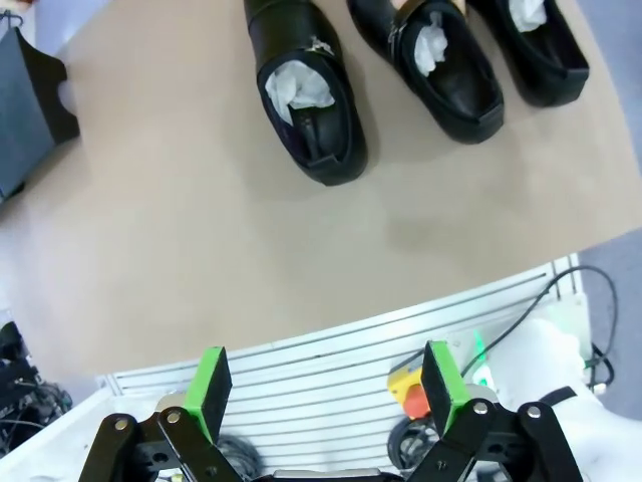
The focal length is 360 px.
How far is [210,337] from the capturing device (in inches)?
19.41

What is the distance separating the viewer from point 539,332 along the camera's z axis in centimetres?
46.4

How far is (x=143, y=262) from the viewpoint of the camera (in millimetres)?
497

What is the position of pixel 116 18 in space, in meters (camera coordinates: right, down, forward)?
(-0.323, -0.365, 0.428)

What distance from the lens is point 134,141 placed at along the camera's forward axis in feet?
1.509

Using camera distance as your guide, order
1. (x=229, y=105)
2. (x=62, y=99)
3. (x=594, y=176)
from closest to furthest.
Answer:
(x=594, y=176), (x=229, y=105), (x=62, y=99)

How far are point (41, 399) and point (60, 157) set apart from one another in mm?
2915

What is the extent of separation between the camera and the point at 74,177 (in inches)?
19.89

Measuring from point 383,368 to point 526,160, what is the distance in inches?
15.57

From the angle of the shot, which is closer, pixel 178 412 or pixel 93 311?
pixel 178 412

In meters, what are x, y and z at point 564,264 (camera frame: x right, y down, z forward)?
(0.372, 0.023, 0.471)

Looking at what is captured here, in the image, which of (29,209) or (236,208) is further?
(29,209)

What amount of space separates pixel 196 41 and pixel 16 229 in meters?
0.567

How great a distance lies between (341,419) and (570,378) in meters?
0.414

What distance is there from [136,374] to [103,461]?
2.587ft

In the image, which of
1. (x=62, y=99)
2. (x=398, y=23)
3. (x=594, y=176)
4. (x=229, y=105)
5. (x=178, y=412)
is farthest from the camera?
(x=62, y=99)

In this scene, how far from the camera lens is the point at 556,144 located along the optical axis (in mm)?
331

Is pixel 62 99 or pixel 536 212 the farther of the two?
pixel 62 99

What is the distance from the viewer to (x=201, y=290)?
1.572 feet

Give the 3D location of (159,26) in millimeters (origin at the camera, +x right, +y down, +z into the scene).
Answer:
(-229, -316, 414)

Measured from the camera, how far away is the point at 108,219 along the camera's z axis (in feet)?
1.642

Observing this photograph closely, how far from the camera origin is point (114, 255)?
0.511 metres

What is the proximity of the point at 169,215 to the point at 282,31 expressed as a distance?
11.21 inches
